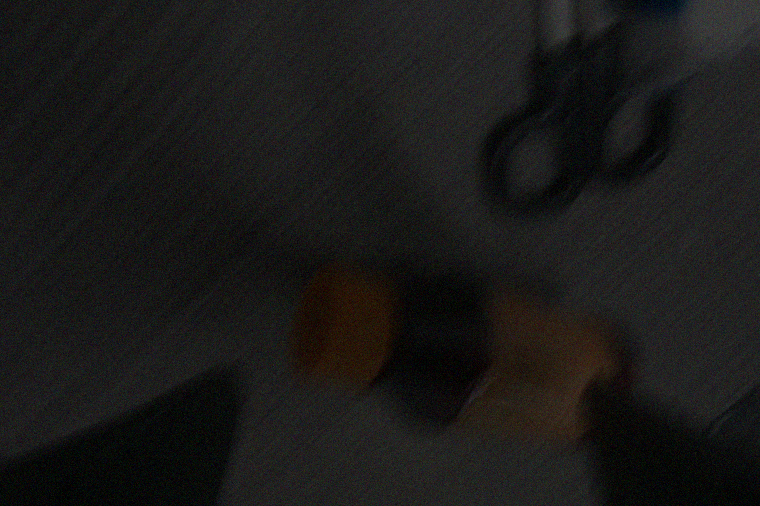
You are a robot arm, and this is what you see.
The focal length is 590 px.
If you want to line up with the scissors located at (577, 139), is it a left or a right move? Right
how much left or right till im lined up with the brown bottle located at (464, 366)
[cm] 1.4 centimeters to the right
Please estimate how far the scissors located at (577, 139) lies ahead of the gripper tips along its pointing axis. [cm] 6.5 centimeters
